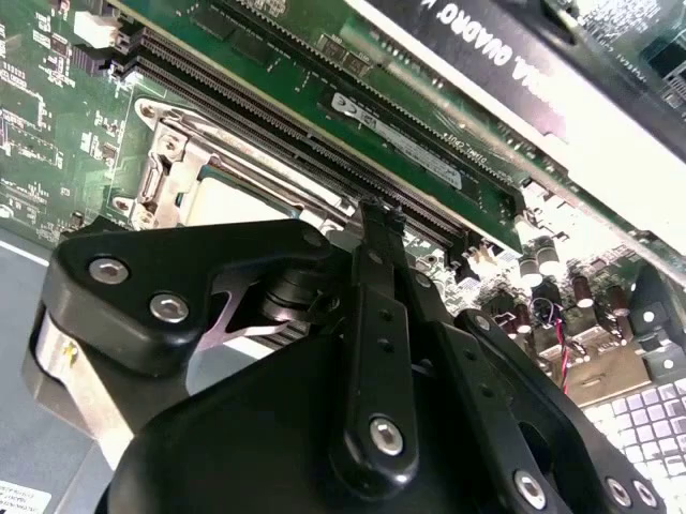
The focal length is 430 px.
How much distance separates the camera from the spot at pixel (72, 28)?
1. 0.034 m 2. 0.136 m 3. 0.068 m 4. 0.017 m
2.
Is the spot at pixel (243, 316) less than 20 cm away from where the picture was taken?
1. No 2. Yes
2.
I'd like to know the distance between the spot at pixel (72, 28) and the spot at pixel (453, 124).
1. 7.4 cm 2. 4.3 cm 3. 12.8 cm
3.
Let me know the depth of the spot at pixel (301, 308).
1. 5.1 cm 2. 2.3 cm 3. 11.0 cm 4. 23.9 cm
3.
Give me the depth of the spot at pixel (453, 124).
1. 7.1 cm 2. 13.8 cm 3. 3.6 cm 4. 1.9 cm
2.
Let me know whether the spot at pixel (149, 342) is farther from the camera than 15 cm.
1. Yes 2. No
2.
